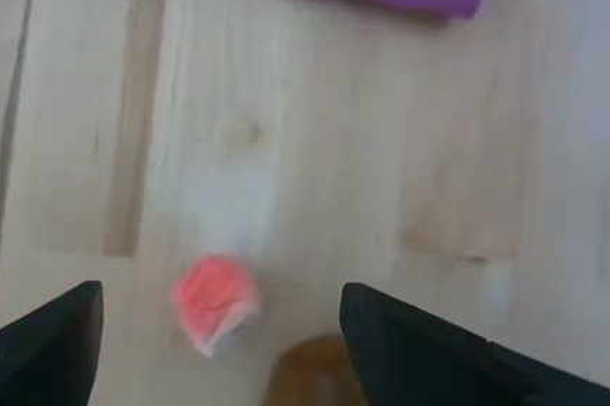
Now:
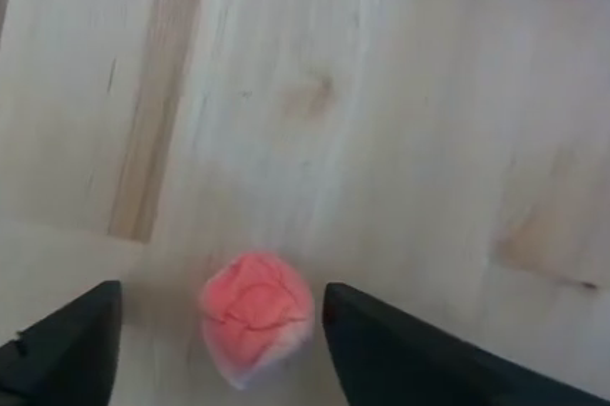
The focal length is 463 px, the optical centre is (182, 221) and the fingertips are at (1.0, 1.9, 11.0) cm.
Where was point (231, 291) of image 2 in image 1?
[197, 284]
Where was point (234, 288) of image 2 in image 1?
[196, 282]
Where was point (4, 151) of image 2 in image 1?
[25, 203]
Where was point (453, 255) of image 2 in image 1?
[369, 246]
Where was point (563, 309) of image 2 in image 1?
[461, 280]
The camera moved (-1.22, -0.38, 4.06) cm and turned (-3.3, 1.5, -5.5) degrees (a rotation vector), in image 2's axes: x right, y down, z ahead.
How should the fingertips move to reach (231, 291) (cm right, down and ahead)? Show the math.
Match in image 1: (197, 284)
Lens distortion: small
With the camera's turn undone = (197, 284) rotated by (3.3, -1.5, 5.5) degrees = (180, 258)
Parallax in x = 180 − 231 = -51 px
Pixels from centre = 180 − 182 = -2 px
Depth = (focal length × move right − pixels from centre × move ahead) ÷ parallax = (463 × (-1.22) − (-2) × 4.06) ÷ (-51) = (-564.86 − (-8.12)) ÷ (-51) = -556.74 ÷ (-51) = 10.9 cm
Right of the camera = (x − centre x) × depth ÷ focal length = (231 − 182) × 10.9 ÷ 463 = 1.2 cm
Down from the camera = (y − centre y) × depth ÷ focal length = (291 − 221) × 10.9 ÷ 463 = 1.6 cm
Offset = (right, down, depth) − fingertips = (1.2, 1.6, 10.9) − (1.0, 1.9, 11.0) = (0.2, -0.3, -0.1) cm
Between the fingers? yes
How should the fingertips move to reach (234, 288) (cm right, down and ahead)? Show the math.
Match in image 1: (196, 282)
Lens distortion: small
With the camera's turn undone = (196, 282) rotated by (3.3, -1.5, 5.5) degrees = (179, 256)
Parallax in x = 179 − 234 = -55 px
Pixels from centre = 179 − 182 = -3 px
Depth = (focal length × move right − pixels from centre × move ahead) ÷ parallax = (463 × (-1.22) − (-3) × 4.06) ÷ (-55) = (-564.86 − (-12.18)) ÷ (-55) = -552.68 ÷ (-55) = 10.0 cm
Right of the camera = (x − centre x) × depth ÷ focal length = (234 − 182) × 10.0 ÷ 463 = 1.1 cm
Down from the camera = (y − centre y) × depth ÷ focal length = (288 − 221) × 10.0 ÷ 463 = 1.4 cm
Offset = (right, down, depth) − fingertips = (1.1, 1.4, 10.0) − (1.0, 1.9, 11.0) = (0.1, -0.5, -1.0) cm
Between the fingers? yes
